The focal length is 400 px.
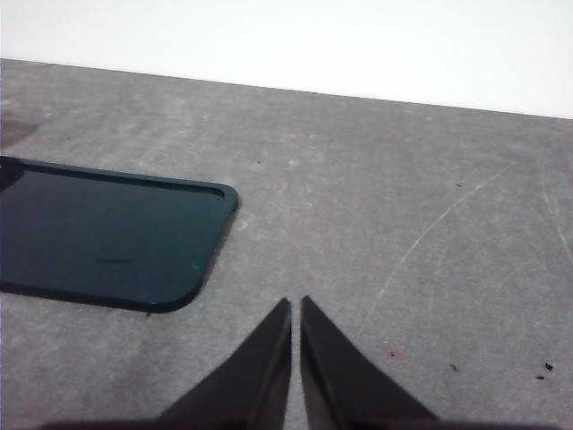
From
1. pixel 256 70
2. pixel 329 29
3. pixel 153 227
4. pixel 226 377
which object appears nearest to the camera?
pixel 226 377

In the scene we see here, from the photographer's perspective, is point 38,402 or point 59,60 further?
point 59,60

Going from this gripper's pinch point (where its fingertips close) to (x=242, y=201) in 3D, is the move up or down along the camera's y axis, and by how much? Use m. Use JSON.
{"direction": "up", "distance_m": 0.042}

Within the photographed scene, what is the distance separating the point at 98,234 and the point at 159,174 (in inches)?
4.39

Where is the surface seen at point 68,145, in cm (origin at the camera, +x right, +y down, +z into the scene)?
(-25.4, -7.7, 45.8)

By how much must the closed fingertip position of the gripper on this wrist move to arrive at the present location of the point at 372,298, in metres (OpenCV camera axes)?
(0.056, 0.032, 0.169)

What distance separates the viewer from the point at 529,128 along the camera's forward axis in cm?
62.1

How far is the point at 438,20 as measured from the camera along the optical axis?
2.000 feet

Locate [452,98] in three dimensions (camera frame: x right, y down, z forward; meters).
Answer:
(0.261, -0.189, 0.666)

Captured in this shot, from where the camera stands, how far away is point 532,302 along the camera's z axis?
30.1cm

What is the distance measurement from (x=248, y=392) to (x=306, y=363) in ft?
0.109

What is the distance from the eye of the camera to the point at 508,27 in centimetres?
60.3

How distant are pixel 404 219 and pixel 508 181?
16.8cm

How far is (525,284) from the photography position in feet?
1.042

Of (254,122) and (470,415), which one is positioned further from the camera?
(254,122)

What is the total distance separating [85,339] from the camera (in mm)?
245

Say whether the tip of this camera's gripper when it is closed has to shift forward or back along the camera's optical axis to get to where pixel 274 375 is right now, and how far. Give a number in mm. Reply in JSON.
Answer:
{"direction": "back", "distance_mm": 37}

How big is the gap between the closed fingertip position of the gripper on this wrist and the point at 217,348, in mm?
142

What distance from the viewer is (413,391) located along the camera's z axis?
23.3cm

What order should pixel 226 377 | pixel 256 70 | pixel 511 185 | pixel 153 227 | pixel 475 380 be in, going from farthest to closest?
1. pixel 256 70
2. pixel 511 185
3. pixel 153 227
4. pixel 475 380
5. pixel 226 377

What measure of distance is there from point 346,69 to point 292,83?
9.3 centimetres

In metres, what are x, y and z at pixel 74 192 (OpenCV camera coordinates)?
(-0.201, -0.020, 0.373)

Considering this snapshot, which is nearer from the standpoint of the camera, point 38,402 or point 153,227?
point 38,402

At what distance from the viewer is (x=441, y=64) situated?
640 mm

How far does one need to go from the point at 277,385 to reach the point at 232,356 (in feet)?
0.047

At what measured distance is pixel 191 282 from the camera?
28.3 cm

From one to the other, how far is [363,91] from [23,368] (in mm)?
600
